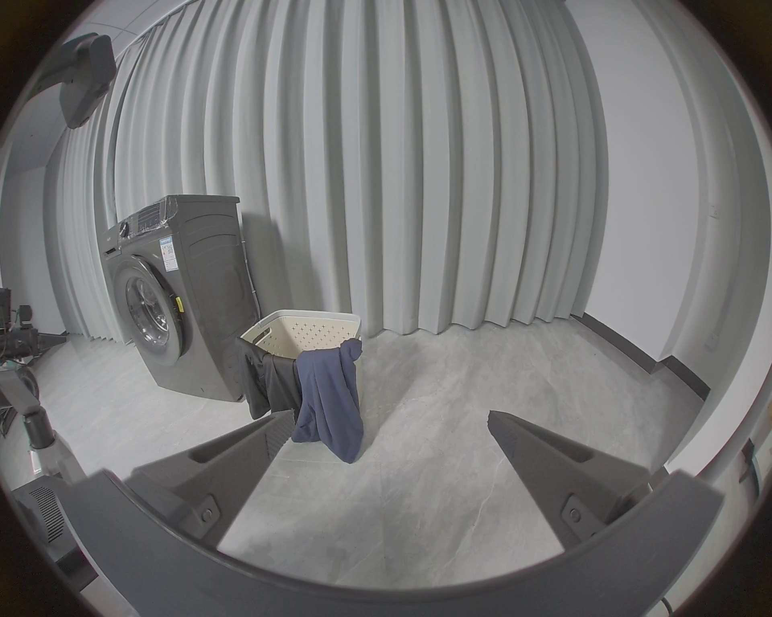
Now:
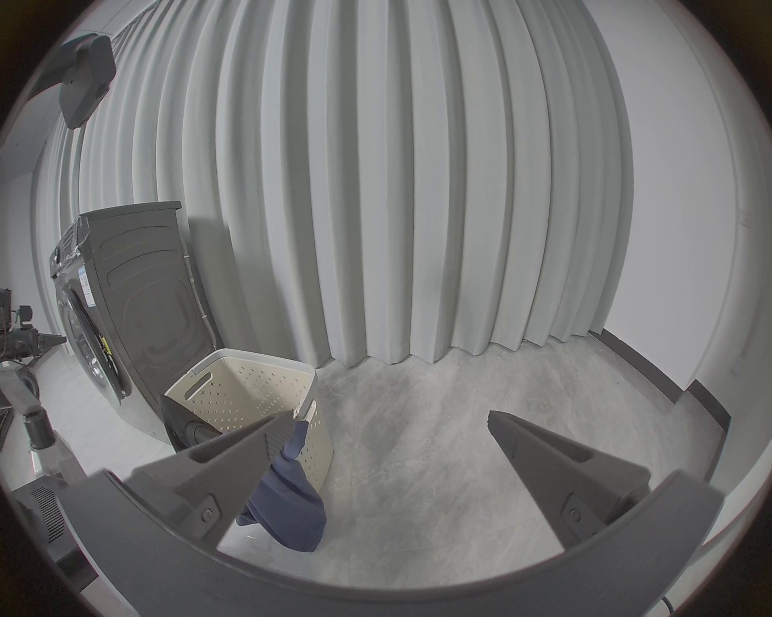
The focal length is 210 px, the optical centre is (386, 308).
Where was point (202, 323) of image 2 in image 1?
[252, 297]
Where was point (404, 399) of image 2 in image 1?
[415, 358]
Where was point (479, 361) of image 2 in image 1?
[474, 334]
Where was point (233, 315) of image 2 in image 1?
[273, 293]
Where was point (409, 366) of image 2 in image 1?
[418, 337]
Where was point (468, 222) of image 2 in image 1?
[464, 222]
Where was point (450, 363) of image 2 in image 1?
[451, 335]
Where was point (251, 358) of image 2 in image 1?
[305, 315]
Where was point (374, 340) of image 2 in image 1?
[390, 314]
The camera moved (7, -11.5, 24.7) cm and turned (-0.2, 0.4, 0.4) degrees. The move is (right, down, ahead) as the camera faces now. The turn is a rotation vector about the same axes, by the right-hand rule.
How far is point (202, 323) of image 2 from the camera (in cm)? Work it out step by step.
Match in image 1: (252, 297)
Lens distortion: too large to triangulate
Depth by eye ≈ 66.5 cm
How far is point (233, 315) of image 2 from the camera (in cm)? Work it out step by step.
Match in image 1: (273, 293)
Lens distortion: too large to triangulate
Depth by eye ≈ 83.9 cm
